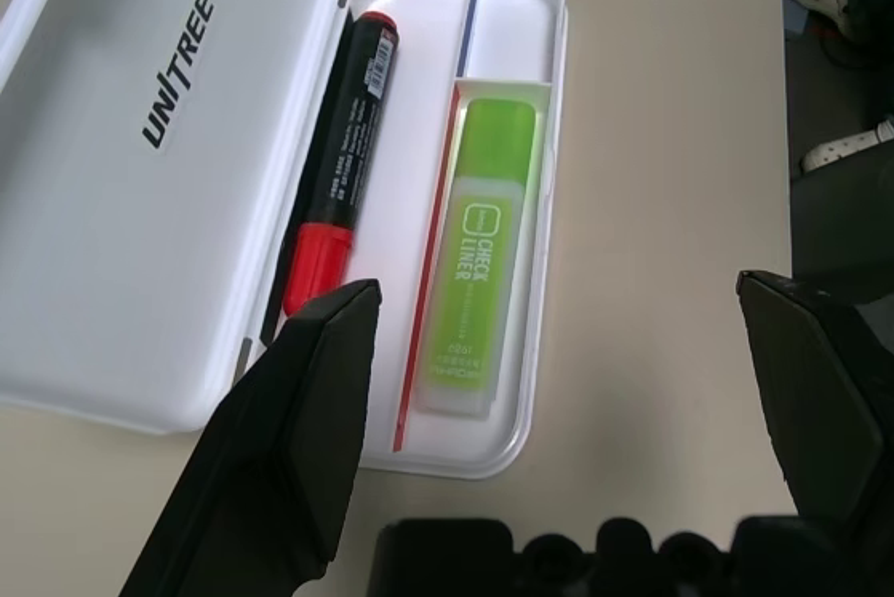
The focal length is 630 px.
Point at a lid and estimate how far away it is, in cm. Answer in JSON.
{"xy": [496, 151], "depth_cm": 22.1}
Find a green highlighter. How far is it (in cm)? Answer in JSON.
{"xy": [467, 311], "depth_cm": 19.7}
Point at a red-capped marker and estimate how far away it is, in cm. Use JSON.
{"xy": [317, 264], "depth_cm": 20.3}
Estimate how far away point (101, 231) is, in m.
0.157
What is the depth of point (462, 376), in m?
0.190
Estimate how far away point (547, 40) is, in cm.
25.4
